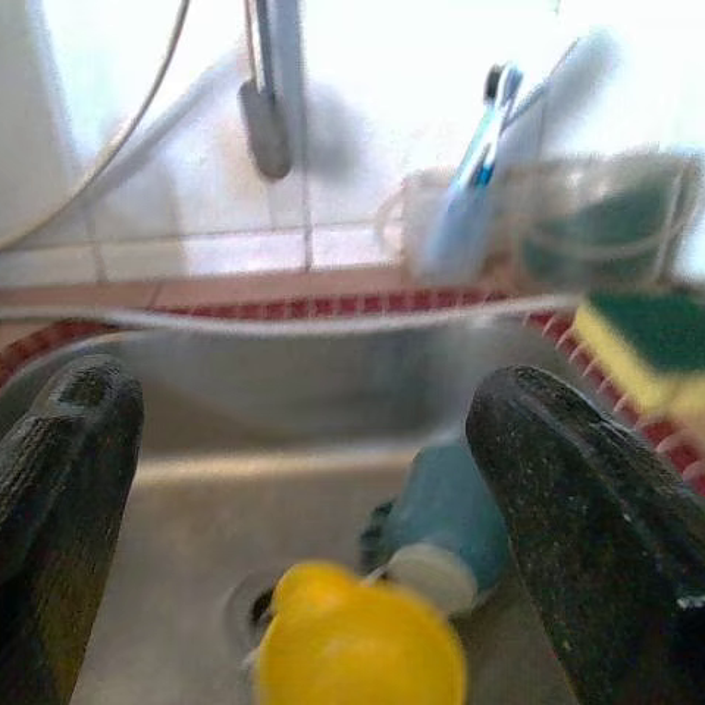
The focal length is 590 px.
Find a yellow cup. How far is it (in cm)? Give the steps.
Location: (362, 641)
Edge pixels: (265, 633), (454, 633)
Size in the image = 454 − 265 = 189 px
Actual size ≈ 10.1 cm
Distance from the camera = focal length × actual size ÷ size in the image = 590 × 10.1 ÷ 189 = 31.5 cm
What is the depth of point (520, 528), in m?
0.086
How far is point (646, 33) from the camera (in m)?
0.431
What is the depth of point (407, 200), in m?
0.451
